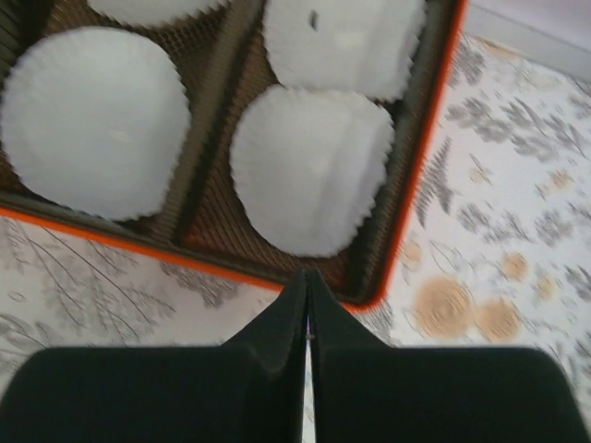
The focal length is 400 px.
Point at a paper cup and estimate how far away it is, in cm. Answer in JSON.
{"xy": [311, 145], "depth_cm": 24.2}
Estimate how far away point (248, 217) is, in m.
0.233
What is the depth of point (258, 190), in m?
0.235
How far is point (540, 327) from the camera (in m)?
0.266
